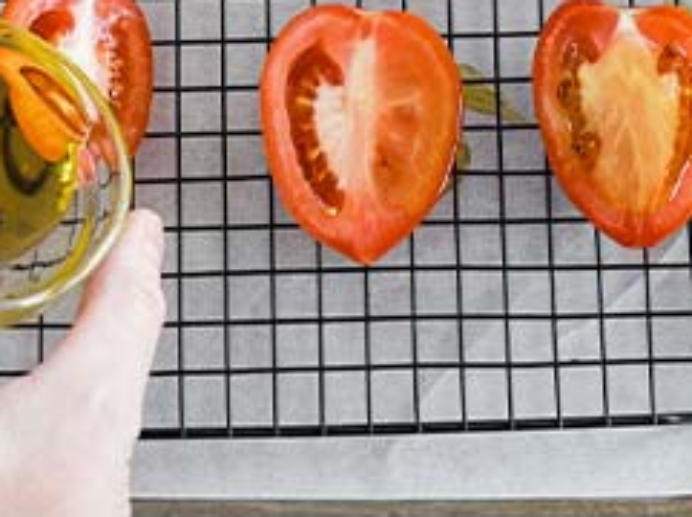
- Can you estimate how wide the halved tomato near [360, 124] actually is?
- About 0.061 metres.
- What's the distance to the halved tomato near [360, 124] from the camera position?
- Its depth is about 0.867 metres.
